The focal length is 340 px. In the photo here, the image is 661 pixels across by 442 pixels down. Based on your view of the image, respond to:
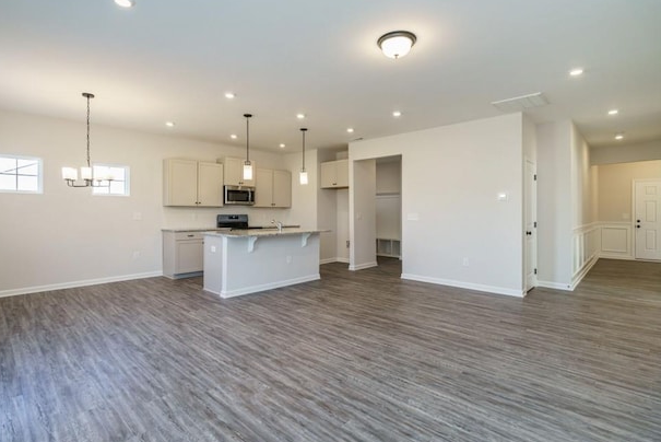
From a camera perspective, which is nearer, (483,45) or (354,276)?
(483,45)

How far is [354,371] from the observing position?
8.92 feet

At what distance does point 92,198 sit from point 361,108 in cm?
482

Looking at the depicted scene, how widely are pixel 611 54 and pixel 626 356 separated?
275 cm

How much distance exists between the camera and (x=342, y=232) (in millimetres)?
8504

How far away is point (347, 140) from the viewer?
23.1ft

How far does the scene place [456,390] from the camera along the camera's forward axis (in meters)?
2.44

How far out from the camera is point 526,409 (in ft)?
7.24

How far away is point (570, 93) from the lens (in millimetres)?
4230

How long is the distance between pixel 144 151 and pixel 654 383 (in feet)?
24.7

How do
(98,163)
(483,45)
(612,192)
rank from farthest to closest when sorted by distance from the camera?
(612,192), (98,163), (483,45)

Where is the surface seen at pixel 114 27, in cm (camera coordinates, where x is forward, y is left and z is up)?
(273, 176, 156)

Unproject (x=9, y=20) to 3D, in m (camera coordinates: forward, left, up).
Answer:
(2.62, 2.51, 1.56)

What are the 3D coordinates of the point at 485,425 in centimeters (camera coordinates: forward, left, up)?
(205, -93, -122)

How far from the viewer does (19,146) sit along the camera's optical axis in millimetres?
5138

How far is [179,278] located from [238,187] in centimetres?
228

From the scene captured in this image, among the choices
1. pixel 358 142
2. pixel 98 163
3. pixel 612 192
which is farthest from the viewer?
pixel 612 192

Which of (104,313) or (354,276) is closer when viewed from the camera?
(104,313)

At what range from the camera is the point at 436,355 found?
302 cm

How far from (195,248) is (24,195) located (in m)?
2.66

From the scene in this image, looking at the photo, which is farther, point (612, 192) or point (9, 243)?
point (612, 192)

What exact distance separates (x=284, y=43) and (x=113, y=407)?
3066mm

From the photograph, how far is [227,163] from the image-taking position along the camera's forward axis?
730 centimetres
